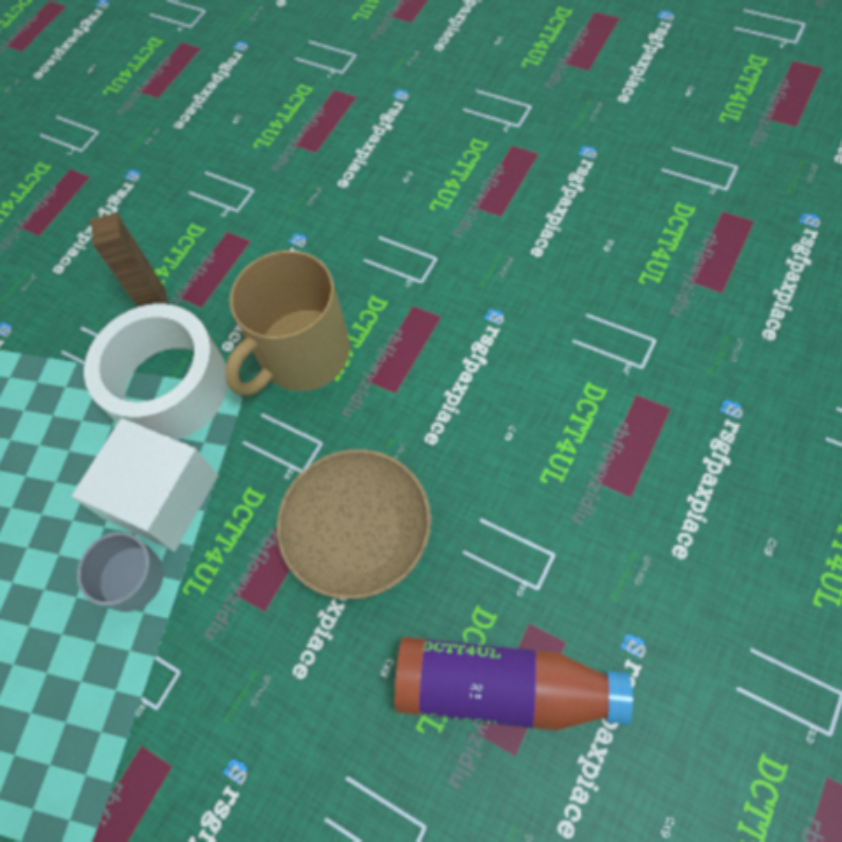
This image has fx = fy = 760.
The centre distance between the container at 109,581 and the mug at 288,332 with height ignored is 9 inches.
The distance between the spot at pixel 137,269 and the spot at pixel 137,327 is 2 inches.
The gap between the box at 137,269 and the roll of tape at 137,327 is 1 inch.
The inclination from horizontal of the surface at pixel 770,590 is 0 degrees.
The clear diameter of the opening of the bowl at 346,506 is 4 inches.
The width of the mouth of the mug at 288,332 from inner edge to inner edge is 3 inches.
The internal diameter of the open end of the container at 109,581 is 2 inches.
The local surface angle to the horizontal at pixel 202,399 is 90 degrees.
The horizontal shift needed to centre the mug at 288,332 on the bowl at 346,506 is 7 inches.
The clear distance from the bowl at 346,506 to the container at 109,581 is 4 inches.
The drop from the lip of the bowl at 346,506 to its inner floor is 1 inch.
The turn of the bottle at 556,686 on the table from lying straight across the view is 6 degrees.
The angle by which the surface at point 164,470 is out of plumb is 90 degrees.
